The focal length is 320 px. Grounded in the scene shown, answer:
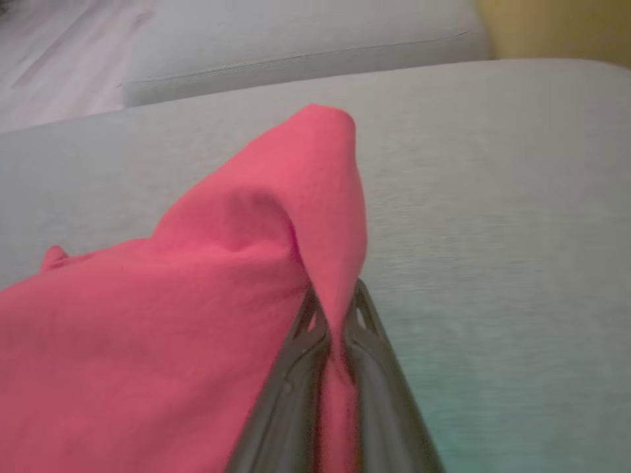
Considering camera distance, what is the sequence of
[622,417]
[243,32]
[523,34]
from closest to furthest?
1. [622,417]
2. [523,34]
3. [243,32]

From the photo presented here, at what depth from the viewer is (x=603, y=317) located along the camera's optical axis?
144 millimetres

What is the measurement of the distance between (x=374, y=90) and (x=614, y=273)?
233 millimetres

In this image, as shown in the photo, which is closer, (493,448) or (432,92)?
(493,448)

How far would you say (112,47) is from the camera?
1.482m

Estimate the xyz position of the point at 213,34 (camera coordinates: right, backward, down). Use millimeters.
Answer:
(-145, -486, -287)

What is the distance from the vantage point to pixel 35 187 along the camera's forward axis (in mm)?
268

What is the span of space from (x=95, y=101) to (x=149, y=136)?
3.856 ft

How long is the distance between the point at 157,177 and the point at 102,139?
0.326 ft

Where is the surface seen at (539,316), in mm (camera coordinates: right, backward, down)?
(111, -151, 40)

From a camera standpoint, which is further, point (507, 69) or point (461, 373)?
point (507, 69)

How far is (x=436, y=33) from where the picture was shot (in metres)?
0.453

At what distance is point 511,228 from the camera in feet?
0.606

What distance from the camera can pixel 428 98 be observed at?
281 mm

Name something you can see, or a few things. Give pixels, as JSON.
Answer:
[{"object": "red garment", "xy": [227, 295]}]

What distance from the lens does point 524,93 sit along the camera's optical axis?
0.275 meters

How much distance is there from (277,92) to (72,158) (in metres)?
0.188

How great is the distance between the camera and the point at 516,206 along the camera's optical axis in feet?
0.637
